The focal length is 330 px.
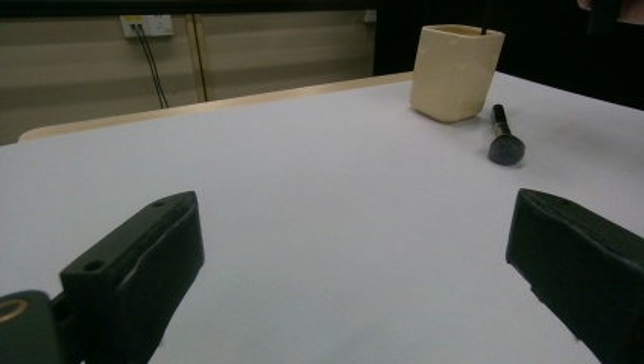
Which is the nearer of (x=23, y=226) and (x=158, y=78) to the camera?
(x=23, y=226)

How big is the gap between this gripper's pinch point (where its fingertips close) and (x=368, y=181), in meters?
0.198

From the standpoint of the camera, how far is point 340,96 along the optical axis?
0.500 meters

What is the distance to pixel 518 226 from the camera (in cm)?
8.8

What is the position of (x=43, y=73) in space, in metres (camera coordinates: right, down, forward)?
(-0.965, -0.377, 1.134)

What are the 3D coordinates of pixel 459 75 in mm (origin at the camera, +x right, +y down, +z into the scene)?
(165, -127, 389)

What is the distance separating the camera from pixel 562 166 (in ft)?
1.142

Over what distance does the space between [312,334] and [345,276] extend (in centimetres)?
4.5

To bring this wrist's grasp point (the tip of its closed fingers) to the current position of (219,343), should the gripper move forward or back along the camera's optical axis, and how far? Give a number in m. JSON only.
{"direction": "forward", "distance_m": 0.059}

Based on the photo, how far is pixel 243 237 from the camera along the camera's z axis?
23.8 cm

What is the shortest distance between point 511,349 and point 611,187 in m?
0.246

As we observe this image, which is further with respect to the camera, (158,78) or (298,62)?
(298,62)

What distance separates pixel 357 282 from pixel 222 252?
93 mm

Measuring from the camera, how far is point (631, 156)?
37.3 cm

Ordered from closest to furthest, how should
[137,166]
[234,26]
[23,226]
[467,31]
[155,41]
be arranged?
1. [23,226]
2. [137,166]
3. [467,31]
4. [155,41]
5. [234,26]

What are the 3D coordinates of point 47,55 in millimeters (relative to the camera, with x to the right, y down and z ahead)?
(-937, -434, 1120)

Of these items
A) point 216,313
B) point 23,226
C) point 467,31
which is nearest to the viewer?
point 216,313

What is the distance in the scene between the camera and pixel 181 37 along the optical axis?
1332 millimetres

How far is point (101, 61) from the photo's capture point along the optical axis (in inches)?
47.69

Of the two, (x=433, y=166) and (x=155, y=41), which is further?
(x=155, y=41)

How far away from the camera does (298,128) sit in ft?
1.310

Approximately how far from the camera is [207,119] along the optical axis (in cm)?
41.0

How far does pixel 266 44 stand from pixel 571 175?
145.5 centimetres

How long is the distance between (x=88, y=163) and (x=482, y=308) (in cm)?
35.4

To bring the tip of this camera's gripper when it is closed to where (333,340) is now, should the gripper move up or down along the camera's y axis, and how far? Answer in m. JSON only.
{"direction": "down", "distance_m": 0.079}

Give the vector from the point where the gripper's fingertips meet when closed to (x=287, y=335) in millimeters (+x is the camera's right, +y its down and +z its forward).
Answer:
(-28, 77, 64)

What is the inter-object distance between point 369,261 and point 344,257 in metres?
0.018
